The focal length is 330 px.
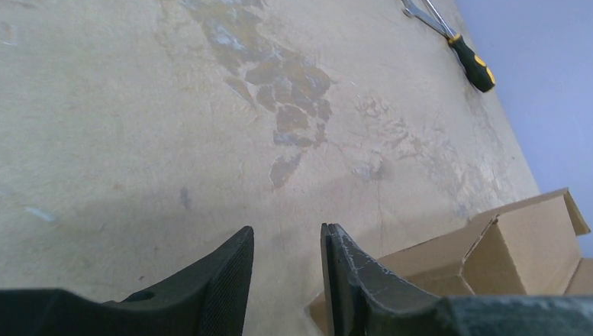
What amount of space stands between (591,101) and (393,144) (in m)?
0.500

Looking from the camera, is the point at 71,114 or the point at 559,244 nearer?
the point at 71,114

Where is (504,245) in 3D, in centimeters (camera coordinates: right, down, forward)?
(9.6, 3.6, 14.6)

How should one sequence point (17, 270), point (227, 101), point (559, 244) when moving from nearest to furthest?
point (17, 270)
point (227, 101)
point (559, 244)

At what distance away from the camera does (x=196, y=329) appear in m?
0.071

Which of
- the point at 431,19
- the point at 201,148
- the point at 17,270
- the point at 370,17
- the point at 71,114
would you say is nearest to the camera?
the point at 17,270

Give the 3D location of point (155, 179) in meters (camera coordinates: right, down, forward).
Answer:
(-0.064, 0.005, 0.151)

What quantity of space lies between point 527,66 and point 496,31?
0.301 feet

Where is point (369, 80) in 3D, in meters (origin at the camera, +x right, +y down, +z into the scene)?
(0.069, -0.081, 0.306)

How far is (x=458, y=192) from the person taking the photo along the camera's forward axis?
1.150 ft

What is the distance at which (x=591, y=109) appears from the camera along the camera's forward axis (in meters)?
0.548

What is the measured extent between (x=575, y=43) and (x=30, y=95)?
744mm

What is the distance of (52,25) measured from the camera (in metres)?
0.146

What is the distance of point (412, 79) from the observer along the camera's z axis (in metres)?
0.372

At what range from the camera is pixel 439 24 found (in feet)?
1.624

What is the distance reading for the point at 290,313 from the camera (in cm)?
17.1

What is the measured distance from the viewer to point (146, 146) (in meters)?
0.154

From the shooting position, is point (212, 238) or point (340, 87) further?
point (340, 87)

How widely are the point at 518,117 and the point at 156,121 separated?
685 millimetres

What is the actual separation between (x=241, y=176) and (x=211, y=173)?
1.7 cm

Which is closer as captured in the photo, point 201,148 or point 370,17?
point 201,148

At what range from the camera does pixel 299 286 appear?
0.591 feet

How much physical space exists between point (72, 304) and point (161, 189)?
0.116m
